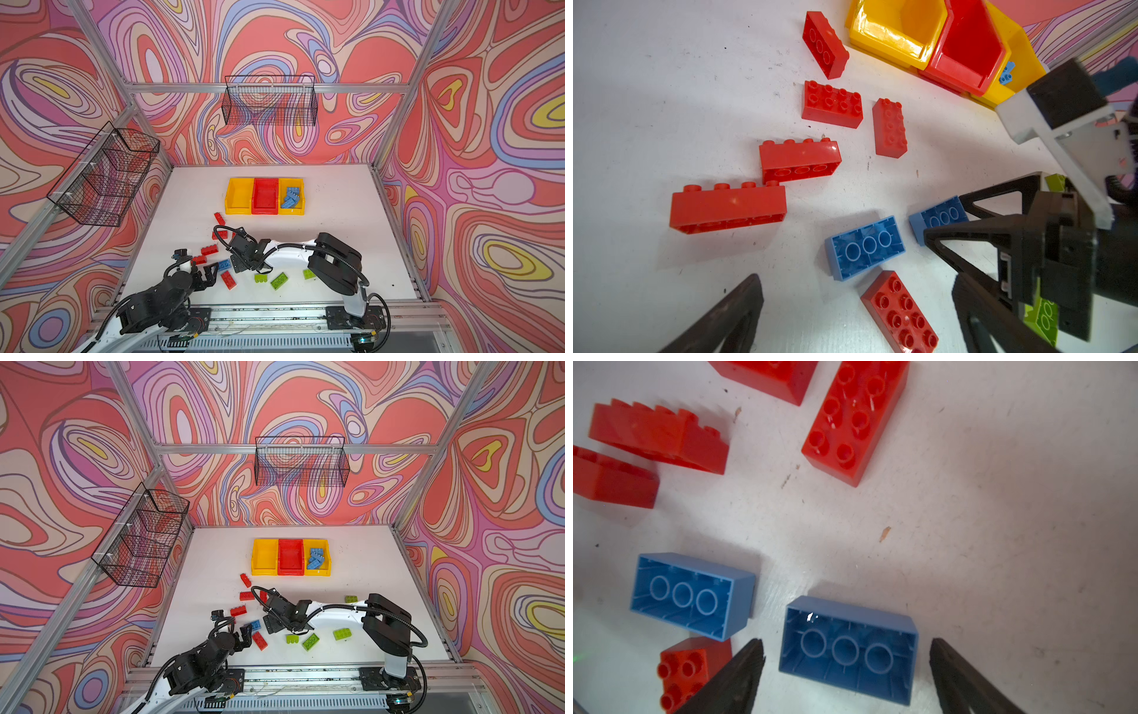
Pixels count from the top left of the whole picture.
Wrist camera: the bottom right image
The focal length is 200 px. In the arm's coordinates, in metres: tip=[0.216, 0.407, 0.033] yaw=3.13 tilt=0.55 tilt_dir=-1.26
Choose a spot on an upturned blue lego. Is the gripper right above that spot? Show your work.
Upturned blue lego: pixel (848, 654)
Going straight down, the gripper lands at: (844, 643)
Offset right in the image ≈ 0.002 m
Offset up in the image ≈ -0.005 m
Image right, in the arm's axes = (cos(yaw), sin(yaw)) = (cos(3.13), sin(3.13)) = (-1.000, 0.012)
Image up, in the arm's axes = (-sin(yaw), cos(yaw)) = (-0.012, -1.000)
Move = offset right · image right + offset up · image up = 0.002 · (-1.000, 0.012) + (-0.005) · (-0.012, -1.000) = (-0.002, 0.005) m
New position = tip + move = (0.216, 0.407) + (-0.002, 0.005) = (0.214, 0.412) m
Distance to move = √((-0.002)² + 0.005²) = 0.005 m
Lined up (within 0.02 m)? 0.005 < 0.02, so yes
